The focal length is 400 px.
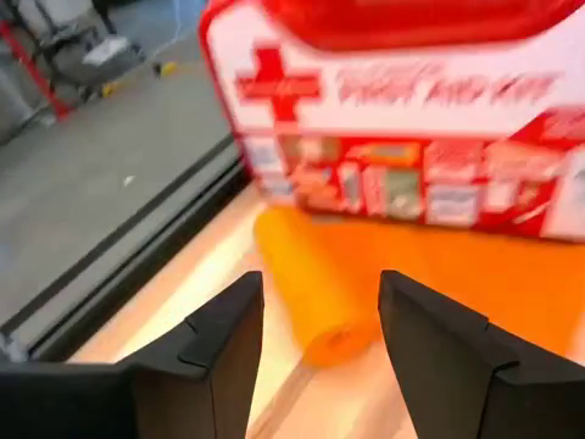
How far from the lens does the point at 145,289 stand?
305mm

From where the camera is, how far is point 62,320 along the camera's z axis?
279mm

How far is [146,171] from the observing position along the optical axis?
203.2 cm

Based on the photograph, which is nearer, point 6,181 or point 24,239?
point 24,239

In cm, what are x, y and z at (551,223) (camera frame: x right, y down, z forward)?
(14.8, 0.2, 23.0)

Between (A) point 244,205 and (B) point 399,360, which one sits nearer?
(B) point 399,360

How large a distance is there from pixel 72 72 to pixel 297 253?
3.385 m

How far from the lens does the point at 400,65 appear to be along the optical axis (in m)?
0.199

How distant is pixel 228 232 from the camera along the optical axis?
1.071 ft

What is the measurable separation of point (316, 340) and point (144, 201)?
180.5 centimetres

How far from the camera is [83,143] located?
2.439m

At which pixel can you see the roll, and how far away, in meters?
[310, 287], 0.232 meters

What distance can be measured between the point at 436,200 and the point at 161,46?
11.200ft

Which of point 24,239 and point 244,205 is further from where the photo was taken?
point 24,239

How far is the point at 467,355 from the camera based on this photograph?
6.4cm

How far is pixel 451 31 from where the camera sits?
178 millimetres

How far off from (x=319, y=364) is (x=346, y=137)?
0.137 meters

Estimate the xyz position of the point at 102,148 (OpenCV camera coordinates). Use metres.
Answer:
(-1.149, -0.432, 2.336)
